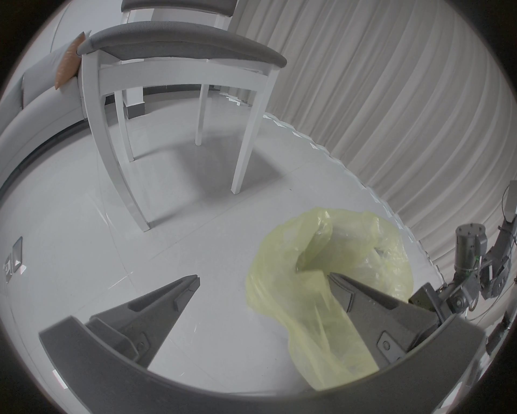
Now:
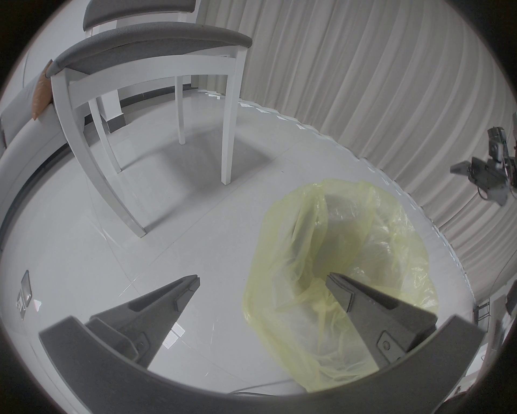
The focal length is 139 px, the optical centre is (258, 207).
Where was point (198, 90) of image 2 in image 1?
[219, 92]
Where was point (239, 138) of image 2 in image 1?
[255, 150]
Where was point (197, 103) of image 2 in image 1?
[217, 105]
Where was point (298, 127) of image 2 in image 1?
[311, 146]
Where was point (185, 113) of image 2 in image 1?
[204, 114]
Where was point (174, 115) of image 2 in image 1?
[195, 114]
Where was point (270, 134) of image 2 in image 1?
[283, 149]
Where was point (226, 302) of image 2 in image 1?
[219, 309]
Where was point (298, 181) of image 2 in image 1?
[304, 201]
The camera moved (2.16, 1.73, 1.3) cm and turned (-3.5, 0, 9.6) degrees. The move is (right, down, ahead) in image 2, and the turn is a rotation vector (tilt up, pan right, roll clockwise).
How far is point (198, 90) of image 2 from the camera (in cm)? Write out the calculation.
Same point in image 1: (219, 92)
Lens distortion: too large to triangulate
Estimated depth ≈ 149.9 cm
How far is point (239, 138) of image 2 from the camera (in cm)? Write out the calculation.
Same point in image 1: (255, 150)
Lens distortion: small
With the camera's turn undone = (255, 150) rotated by (3.5, 0, -9.6) degrees = (244, 141)
Shift in x = 244 - 239 = 5 px, too small to triangulate
Estimated depth ≈ 75.2 cm
